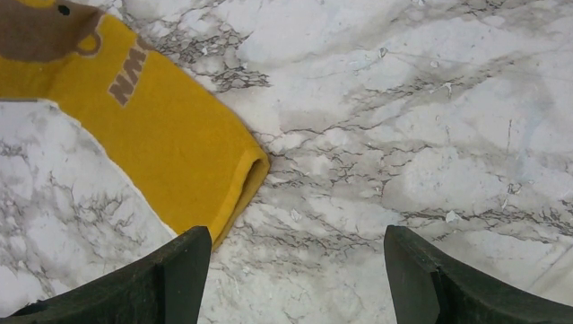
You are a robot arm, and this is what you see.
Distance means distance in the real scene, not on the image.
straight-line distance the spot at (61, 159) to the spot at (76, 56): 13 cm
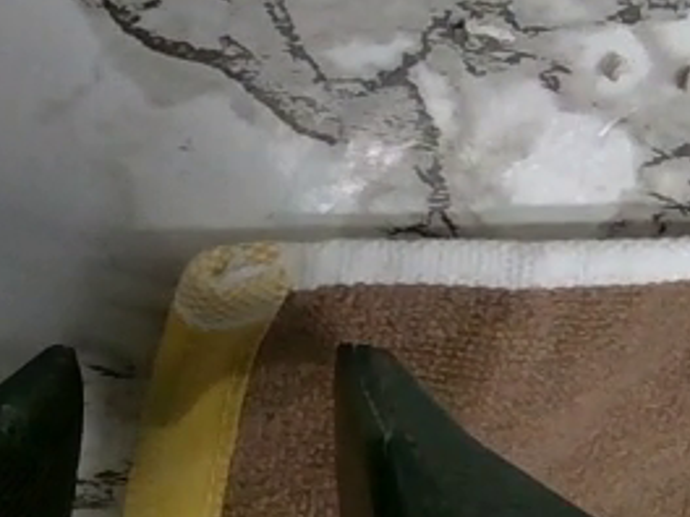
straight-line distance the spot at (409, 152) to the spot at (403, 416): 5 cm
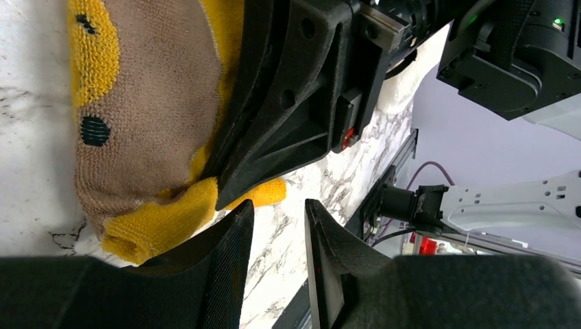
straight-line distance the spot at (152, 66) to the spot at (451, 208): 49 cm
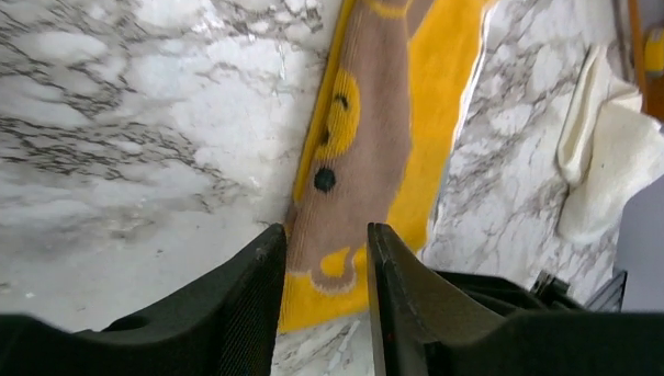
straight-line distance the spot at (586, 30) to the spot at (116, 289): 50 cm
